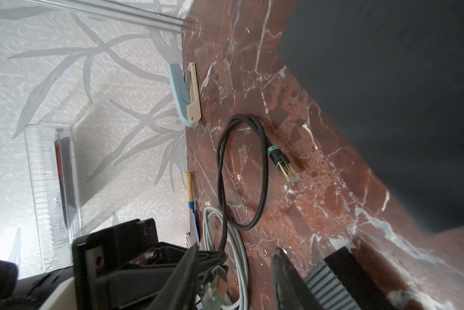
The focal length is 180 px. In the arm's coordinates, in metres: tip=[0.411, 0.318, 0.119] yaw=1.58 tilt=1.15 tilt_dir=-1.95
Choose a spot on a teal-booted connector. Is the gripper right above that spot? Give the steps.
Teal-booted connector: pixel (279, 159)
Going straight down, the gripper lands at: (349, 214)
Error right in the picture ~ -0.062 m
Error up in the picture ~ 0.034 m
Picture right, in the arm's axes = (cos(yaw), sin(yaw)) = (cos(1.58), sin(1.58)) = (-0.009, 1.000)
Picture up, in the arm's axes = (-sin(yaw), cos(yaw)) = (-1.000, -0.009)
Move = error right * picture right + error up * picture up = -0.062 * (-0.009, 1.000) + 0.034 * (-1.000, -0.009) = (-0.033, -0.062) m
New position = tip + move = (0.411, 0.318) + (-0.033, -0.062) = (0.378, 0.256) m
Length of the move = sqrt((-0.033)**2 + (-0.062)**2) = 0.070 m
Lined up (within 0.02 m)? 0.070 >= 0.02, so no
